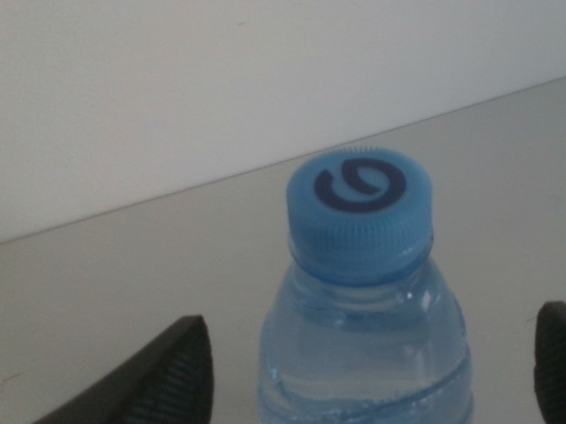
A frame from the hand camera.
the blue cap at <361, 212> distance along gripper axis: 0.234 metres
